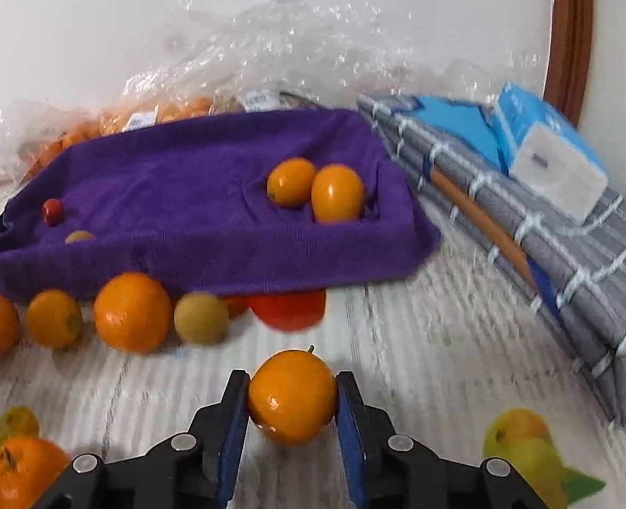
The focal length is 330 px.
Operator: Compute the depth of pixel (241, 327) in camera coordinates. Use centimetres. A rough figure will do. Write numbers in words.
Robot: fifteen centimetres
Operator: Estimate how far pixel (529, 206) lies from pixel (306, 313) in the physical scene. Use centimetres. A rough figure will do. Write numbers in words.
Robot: fifteen centimetres
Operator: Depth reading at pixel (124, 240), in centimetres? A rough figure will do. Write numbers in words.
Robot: fifteen centimetres
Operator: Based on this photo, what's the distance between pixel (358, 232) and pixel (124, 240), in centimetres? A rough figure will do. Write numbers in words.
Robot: twelve centimetres
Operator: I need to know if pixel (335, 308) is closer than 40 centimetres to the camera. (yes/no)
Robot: yes
